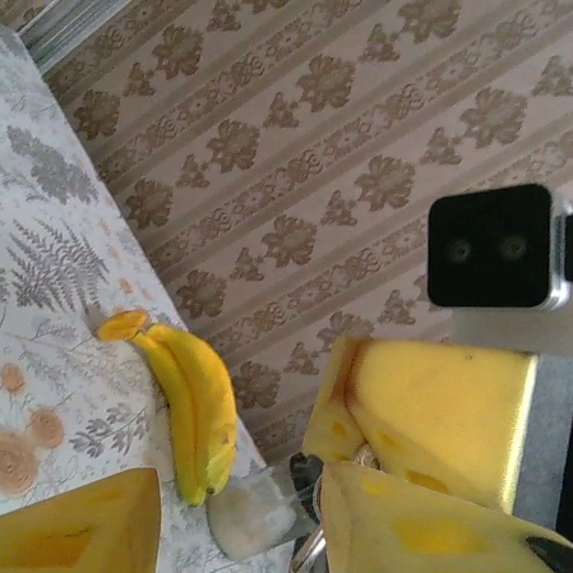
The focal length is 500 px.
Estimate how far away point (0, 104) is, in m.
0.491
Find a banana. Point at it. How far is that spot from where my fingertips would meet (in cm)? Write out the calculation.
Where the fingertips would meet: at (241, 489), depth ≈ 9.4 cm
Banana: at (192, 373), depth ≈ 45.9 cm
Forward = object depth - fingertip depth = 45.9 - 9.4 = 36.5 cm
Right of the fingertips ≈ -3.8 cm
Down from the fingertips ≈ 2.7 cm
Total distance = √(forward² + right² + down²) = √(36.5² + (-3.8)² + 2.7²) = 36.8 cm
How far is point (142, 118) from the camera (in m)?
0.659
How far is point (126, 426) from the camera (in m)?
0.400
